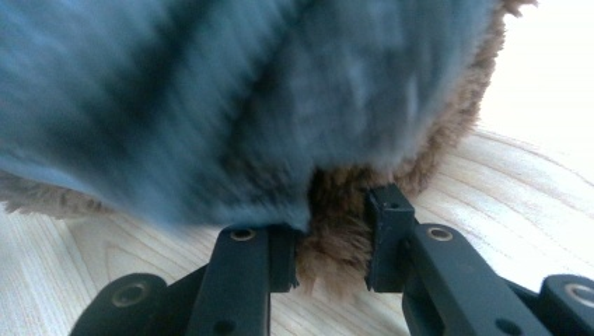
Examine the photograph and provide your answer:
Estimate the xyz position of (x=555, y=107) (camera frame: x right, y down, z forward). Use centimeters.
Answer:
(10.8, -2.5, 12.6)

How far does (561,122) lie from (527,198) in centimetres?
4.0

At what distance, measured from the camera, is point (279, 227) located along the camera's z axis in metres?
0.074

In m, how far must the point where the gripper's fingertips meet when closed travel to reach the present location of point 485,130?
0.076

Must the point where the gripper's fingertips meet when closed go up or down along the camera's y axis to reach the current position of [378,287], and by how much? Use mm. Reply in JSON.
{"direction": "down", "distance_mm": 24}

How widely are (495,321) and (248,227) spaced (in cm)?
5.0

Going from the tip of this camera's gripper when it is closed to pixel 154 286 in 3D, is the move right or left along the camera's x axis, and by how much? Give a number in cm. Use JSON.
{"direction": "left", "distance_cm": 3.5}

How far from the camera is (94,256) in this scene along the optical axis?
0.151 m

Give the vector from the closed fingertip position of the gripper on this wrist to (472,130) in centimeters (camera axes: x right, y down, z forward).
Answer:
(6.7, -2.2, 1.7)

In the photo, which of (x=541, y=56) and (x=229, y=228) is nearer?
(x=229, y=228)

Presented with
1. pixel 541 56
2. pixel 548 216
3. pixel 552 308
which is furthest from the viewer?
pixel 541 56

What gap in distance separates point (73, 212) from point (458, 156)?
18.0 centimetres

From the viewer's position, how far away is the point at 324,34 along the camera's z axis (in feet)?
0.259

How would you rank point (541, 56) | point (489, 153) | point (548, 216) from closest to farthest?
1. point (548, 216)
2. point (489, 153)
3. point (541, 56)

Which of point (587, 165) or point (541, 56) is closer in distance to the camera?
point (587, 165)

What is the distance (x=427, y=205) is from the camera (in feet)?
0.358

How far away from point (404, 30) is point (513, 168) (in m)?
0.079

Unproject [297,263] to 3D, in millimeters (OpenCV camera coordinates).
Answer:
(0, 26, 82)

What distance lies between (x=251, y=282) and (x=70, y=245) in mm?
157

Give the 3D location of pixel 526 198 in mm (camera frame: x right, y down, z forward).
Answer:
(81, 11, 107)

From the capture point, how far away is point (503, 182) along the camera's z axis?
0.370ft

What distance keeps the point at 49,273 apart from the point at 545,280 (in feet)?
0.658

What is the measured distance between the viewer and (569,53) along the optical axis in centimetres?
14.0

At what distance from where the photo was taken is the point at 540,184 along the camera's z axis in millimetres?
109

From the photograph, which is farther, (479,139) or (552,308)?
(479,139)

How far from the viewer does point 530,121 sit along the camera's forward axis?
0.410 feet

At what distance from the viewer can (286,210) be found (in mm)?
73
